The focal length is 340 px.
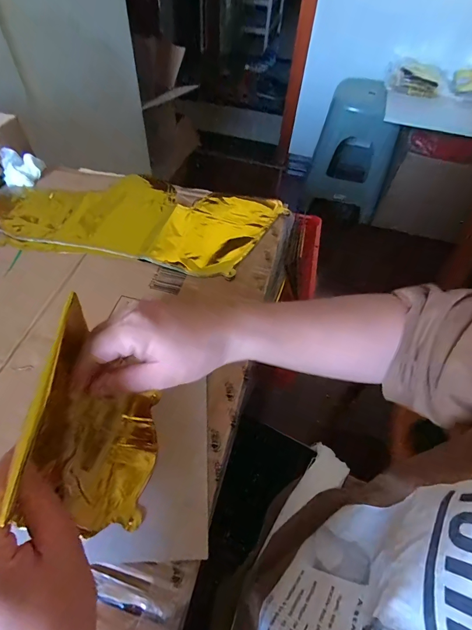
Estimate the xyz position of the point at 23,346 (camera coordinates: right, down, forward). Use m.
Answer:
(-0.233, 0.035, 0.354)

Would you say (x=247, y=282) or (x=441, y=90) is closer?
(x=247, y=282)

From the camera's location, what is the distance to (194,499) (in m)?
0.29

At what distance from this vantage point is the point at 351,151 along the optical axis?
1610 mm

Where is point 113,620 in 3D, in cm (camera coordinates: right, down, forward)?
(-8.9, 22.0, 23.5)

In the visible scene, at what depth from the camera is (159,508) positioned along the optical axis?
0.28 meters

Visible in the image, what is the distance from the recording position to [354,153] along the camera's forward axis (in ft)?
5.23

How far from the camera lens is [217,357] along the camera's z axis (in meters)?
0.26

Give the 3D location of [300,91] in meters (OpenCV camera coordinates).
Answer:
(0.332, -1.156, 1.778)

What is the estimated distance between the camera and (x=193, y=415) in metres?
0.33

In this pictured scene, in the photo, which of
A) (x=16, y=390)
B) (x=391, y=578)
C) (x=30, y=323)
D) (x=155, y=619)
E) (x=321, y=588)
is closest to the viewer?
(x=391, y=578)

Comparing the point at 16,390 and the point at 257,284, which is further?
the point at 257,284

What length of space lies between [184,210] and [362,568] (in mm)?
467

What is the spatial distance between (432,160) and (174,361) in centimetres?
169.2

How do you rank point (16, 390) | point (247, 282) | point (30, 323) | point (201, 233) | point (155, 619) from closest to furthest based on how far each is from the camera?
point (155, 619), point (16, 390), point (30, 323), point (247, 282), point (201, 233)

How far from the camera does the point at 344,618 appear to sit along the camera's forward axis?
24.9cm

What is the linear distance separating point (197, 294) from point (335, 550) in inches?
11.66

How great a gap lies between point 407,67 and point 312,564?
1.94 meters

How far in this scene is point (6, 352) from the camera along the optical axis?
0.35 m

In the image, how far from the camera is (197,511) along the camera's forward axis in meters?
0.28

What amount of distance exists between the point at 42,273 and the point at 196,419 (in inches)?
10.64

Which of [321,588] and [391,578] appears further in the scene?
[321,588]

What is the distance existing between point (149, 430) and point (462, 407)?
10.41 inches
